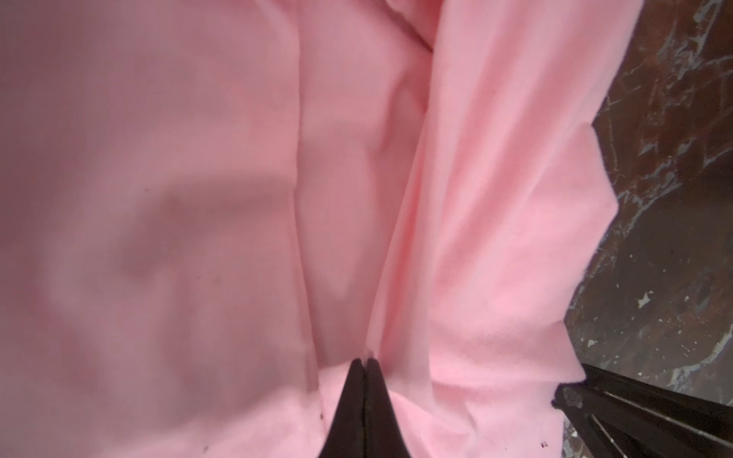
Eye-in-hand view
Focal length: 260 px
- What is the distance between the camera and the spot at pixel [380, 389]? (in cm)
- That's 7.7 centimeters.
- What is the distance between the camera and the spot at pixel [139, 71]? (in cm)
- That's 6.5 centimeters.
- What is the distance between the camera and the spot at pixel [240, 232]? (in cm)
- That's 8.3 centimeters.
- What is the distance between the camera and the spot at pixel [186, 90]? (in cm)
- That's 7.0 centimeters.
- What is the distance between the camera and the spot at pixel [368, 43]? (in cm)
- That's 8.1 centimeters.
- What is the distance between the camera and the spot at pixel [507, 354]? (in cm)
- That's 12.1 centimeters.
